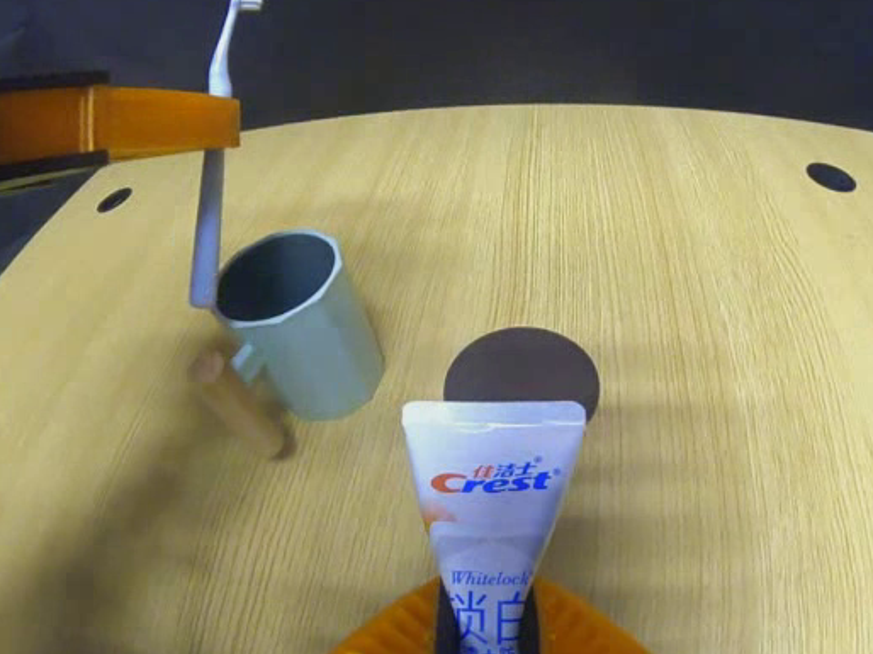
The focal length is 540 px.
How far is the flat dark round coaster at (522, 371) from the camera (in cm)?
33.5
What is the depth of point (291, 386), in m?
0.30
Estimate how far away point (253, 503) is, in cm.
29.7
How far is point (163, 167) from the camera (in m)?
0.66
